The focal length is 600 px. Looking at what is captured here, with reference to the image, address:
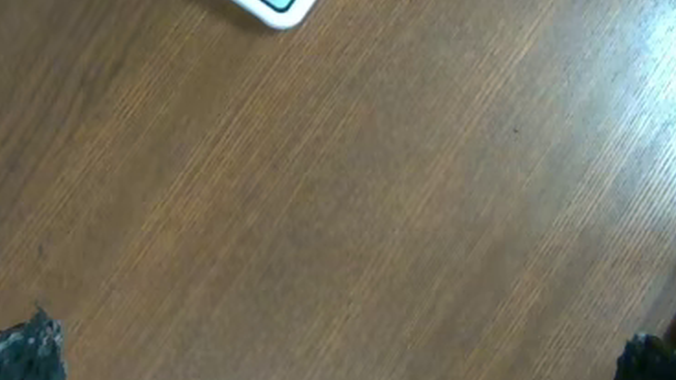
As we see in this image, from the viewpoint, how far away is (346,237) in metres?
0.303

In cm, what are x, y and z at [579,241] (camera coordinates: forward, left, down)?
(30.7, -12.5, 2.6)

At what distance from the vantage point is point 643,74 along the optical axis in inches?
12.18

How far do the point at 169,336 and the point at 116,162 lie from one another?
90 mm

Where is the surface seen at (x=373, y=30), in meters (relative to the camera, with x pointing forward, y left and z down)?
(0.305, -0.019, -0.083)

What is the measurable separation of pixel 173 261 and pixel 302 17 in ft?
0.458

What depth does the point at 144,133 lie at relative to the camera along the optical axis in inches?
11.83

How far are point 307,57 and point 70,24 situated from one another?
12.2cm

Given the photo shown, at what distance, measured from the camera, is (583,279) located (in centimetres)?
30.7

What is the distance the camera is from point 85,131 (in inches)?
11.80

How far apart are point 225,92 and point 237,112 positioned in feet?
0.040

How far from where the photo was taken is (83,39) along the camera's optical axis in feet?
0.986

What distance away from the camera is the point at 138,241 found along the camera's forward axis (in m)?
0.300

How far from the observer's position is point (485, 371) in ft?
0.999

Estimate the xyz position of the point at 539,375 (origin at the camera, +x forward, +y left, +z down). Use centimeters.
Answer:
(30.5, -10.2, 9.3)

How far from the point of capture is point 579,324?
30.6 centimetres

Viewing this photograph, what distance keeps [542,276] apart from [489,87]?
101 mm

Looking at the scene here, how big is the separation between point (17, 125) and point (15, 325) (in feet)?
0.323
